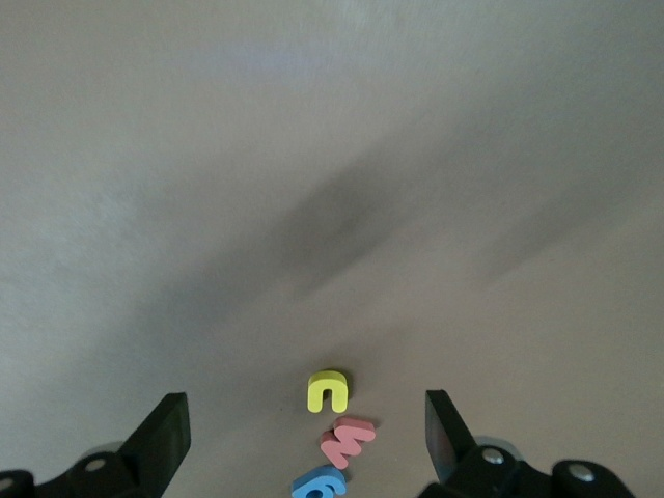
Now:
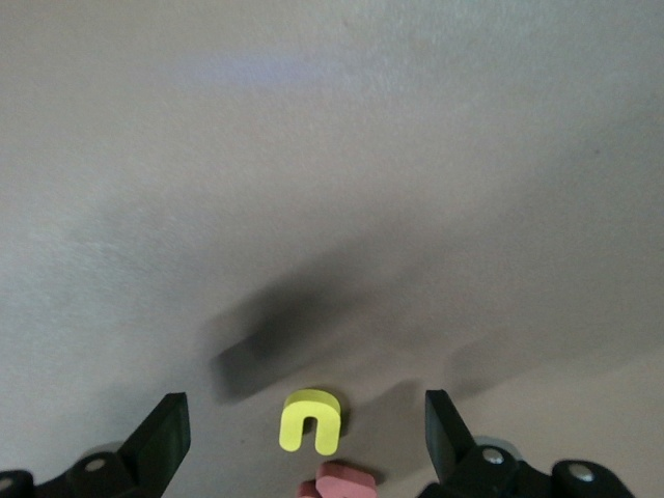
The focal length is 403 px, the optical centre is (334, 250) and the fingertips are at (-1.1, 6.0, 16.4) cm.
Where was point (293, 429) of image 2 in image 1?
[316, 397]
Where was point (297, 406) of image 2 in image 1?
[318, 383]
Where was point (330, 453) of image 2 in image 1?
[342, 411]
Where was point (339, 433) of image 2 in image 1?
[348, 397]
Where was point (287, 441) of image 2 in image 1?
[313, 406]
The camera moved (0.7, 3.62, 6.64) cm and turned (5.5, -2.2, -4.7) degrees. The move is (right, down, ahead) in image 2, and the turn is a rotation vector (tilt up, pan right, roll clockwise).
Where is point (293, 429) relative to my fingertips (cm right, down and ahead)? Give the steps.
Match in image 1: (316, 397)
Lens distortion: small
With the camera's turn undone = (316, 397) rotated by (-5.5, 2.2, 4.7) degrees = (317, 441)
Shift in x = 317 - 293 = 24 px
Pixels from centre = 317 - 334 = -17 px
Depth = (focal length * move right - pixels from centre * move ahead) / shift = (403 * 0.7 - (-17) * 6.64) / 24 = (282.1 - (-112.88)) / 24 = 394.98 / 24 = 16.5 cm
Right of the camera = (x - centre x) * depth / focal length = (293 - 334) * 16.5 / 403 = -1.7 cm
Down from the camera = (y - centre y) * depth / focal length = (429 - 250) * 16.5 / 403 = 7.3 cm
Offset = (right, down, depth) - fingertips = (-1.7, 7.3, 16.5) - (-1.1, 6.0, 16.4) = (-0.6, 1.3, 0.1) cm
Between the fingers? maybe
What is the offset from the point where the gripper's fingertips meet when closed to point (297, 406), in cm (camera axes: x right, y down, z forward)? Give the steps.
Match in image 1: (318, 383)
Lens distortion: small
With the camera's turn undone = (318, 383) rotated by (-5.5, 2.2, 4.7) degrees = (320, 426)
Shift in x = 320 - 297 = 23 px
Pixels from centre = 320 - 334 = -14 px
Depth = (focal length * move right - pixels from centre * move ahead) / shift = (403 * 0.7 - (-14) * 6.64) / 23 = (282.1 - (-92.96)) / 23 = 375.06 / 23 = 16.3 cm
Right of the camera = (x - centre x) * depth / focal length = (297 - 334) * 16.3 / 403 = -1.5 cm
Down from the camera = (y - centre y) * depth / focal length = (406 - 250) * 16.3 / 403 = 6.3 cm
Offset = (right, down, depth) - fingertips = (-1.5, 6.3, 16.3) - (-1.1, 6.0, 16.4) = (-0.4, 0.3, -0.1) cm
Between the fingers? yes
